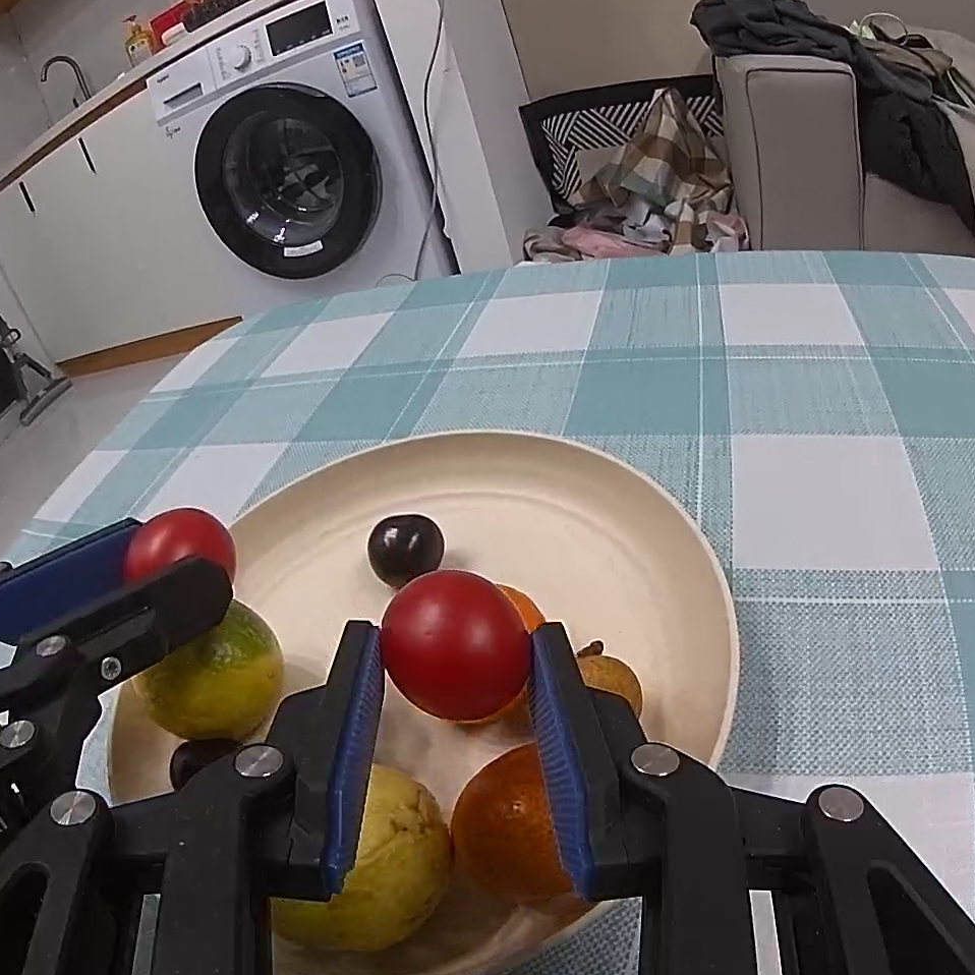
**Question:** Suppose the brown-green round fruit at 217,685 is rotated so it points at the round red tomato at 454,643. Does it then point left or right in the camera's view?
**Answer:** right

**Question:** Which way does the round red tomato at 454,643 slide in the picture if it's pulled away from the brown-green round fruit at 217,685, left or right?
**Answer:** right

